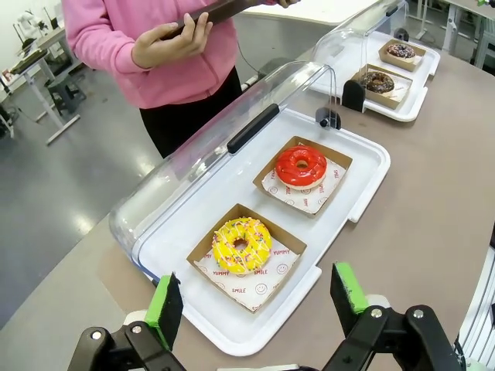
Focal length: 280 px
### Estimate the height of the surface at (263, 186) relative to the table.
Its height is 0.019m.

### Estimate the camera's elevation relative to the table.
The camera is at 0.420m.

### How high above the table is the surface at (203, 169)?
It's 0.188m up.

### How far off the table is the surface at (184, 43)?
It's 0.254m up.

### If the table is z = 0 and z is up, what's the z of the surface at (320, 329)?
Its height is 0.000m.

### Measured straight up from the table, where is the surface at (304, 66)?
It's 0.190m up.

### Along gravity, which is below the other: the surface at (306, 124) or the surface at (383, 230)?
The surface at (383, 230) is lower.

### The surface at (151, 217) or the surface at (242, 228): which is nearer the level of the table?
It's the surface at (242, 228).

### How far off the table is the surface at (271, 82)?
Its height is 0.188m.

